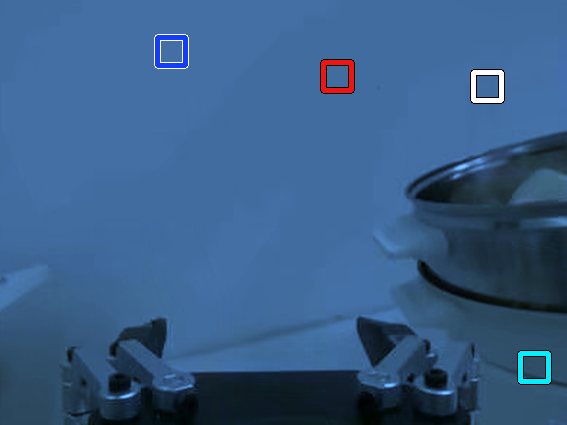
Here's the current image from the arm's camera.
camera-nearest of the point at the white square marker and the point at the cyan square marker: the point at the cyan square marker
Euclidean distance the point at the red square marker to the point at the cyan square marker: 18.6 in
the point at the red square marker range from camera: 27.5 in
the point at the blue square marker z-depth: 27.0 in
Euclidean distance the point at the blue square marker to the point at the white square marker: 17.8 in
